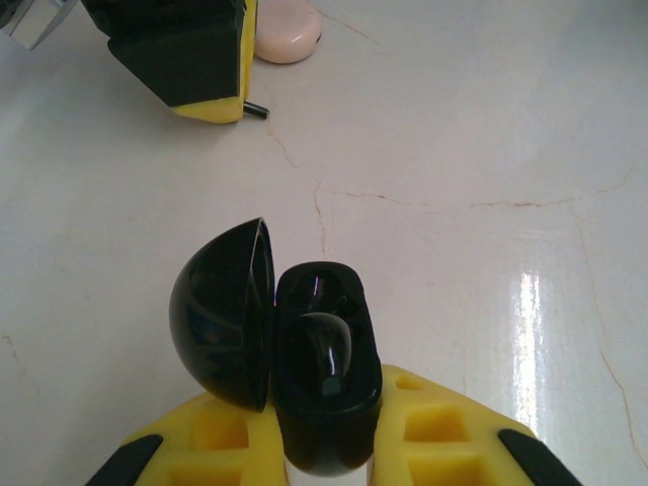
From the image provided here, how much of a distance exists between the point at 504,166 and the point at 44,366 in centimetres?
24.8

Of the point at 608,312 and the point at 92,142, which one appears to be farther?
the point at 92,142

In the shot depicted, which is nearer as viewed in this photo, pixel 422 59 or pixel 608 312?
pixel 608 312

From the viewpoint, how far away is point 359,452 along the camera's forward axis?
71 mm

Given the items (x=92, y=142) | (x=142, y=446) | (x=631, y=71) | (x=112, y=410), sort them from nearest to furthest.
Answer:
1. (x=142, y=446)
2. (x=112, y=410)
3. (x=92, y=142)
4. (x=631, y=71)

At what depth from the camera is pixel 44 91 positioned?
247 mm

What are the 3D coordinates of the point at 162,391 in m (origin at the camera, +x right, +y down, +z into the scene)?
(-0.069, 0.064, 0.169)

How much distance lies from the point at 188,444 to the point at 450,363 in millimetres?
138

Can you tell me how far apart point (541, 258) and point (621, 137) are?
0.334ft

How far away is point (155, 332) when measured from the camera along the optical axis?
0.180 m

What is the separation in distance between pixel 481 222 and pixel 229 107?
0.463ft

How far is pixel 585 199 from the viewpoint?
8.31 inches

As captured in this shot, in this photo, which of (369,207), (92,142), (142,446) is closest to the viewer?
(142,446)

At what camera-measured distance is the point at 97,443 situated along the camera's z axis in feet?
0.525

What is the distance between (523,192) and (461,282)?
6.6 centimetres

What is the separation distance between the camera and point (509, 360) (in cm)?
17.4

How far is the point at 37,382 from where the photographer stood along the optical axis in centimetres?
17.0

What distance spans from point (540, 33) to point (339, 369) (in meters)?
0.299

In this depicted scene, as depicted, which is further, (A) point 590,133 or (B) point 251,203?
(A) point 590,133

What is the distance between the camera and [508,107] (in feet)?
0.789

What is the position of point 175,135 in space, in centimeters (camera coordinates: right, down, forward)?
(-8.7, -6.1, 23.1)

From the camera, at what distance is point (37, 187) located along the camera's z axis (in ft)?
0.706

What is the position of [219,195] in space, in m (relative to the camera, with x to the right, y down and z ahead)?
(-0.056, -0.024, 0.213)
